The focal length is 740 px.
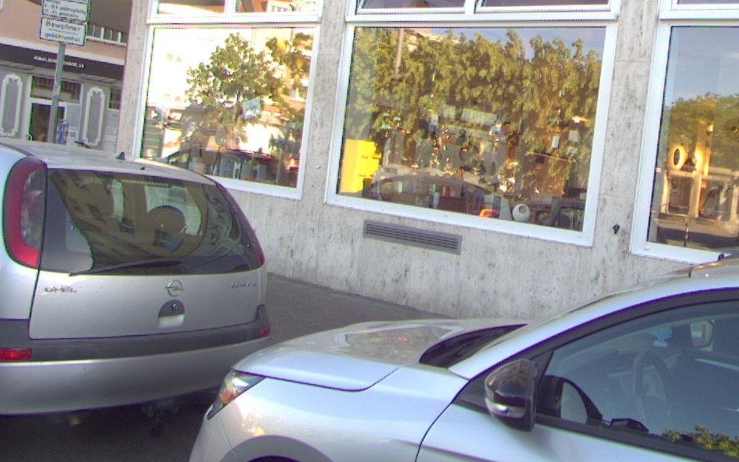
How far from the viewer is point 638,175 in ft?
20.0

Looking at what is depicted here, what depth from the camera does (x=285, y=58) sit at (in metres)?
16.0

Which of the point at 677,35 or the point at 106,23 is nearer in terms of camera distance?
the point at 677,35

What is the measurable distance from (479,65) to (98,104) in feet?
51.8

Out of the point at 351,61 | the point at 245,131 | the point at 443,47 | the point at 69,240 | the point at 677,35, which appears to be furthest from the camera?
the point at 443,47

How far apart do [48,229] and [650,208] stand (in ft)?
14.9

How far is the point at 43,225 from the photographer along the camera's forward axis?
361cm

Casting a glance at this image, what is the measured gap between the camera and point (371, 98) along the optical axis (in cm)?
869

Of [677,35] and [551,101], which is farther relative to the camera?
[551,101]

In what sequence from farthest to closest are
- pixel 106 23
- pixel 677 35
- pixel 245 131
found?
pixel 106 23 → pixel 245 131 → pixel 677 35

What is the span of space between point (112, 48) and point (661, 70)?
2477 centimetres

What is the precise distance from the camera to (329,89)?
842 centimetres

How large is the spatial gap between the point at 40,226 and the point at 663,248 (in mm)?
4581

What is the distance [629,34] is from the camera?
6133mm

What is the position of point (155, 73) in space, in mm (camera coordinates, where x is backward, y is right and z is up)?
(-10810, -2887, 2105)

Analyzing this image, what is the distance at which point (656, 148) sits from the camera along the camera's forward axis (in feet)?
19.8

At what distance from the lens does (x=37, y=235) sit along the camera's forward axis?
3639 millimetres

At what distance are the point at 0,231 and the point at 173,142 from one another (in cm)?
744

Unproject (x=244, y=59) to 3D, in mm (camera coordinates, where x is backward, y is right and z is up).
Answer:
(-11941, -1893, 2576)

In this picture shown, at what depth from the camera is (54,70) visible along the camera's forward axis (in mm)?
26755

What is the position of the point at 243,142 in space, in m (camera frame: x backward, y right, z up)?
(-9.51, -1.51, 1.06)

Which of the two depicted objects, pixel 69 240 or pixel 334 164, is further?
pixel 334 164

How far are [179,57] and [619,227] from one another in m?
7.19
